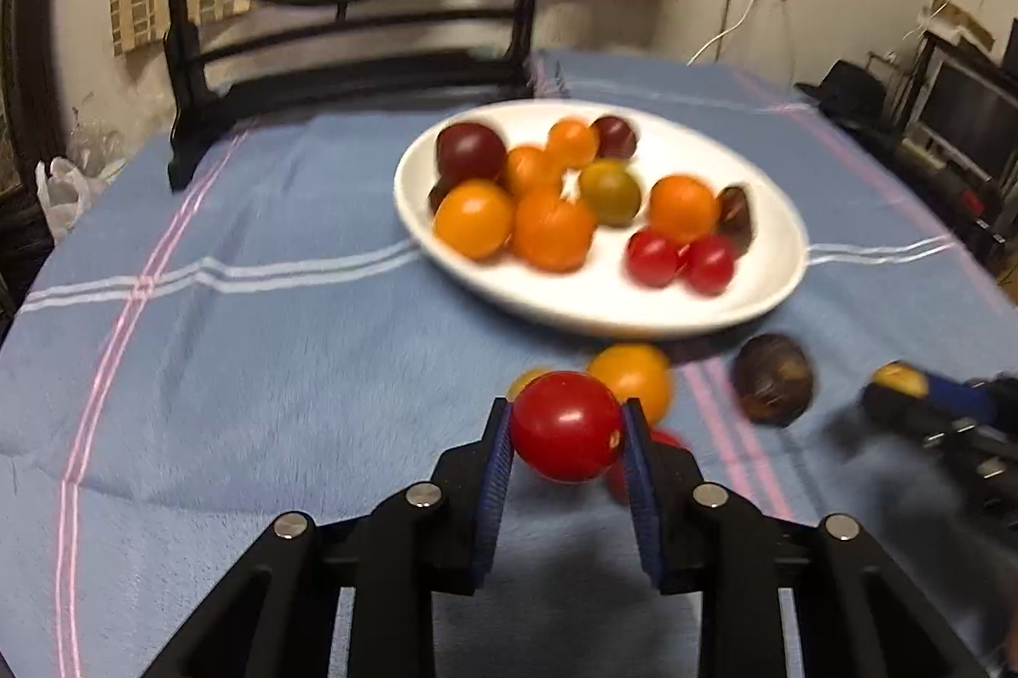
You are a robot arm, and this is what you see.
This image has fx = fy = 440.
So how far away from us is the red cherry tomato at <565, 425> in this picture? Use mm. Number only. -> 102
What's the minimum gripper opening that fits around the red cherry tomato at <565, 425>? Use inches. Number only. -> 1.1
